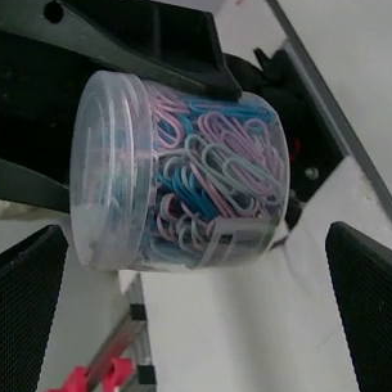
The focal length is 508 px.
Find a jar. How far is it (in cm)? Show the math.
Position in the image: (180, 179)
Endpoints: (170, 269), (187, 93)
Apparent size = √((187 - 170)² + (269 - 93)²) = 177 px
True size ≈ 4.9 cm
Depth = focal length · true size / apparent size = 508 · 4.9 / 177 = 14.1 cm
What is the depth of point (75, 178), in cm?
16.5
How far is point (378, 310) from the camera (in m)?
0.097
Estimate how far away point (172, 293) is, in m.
0.796
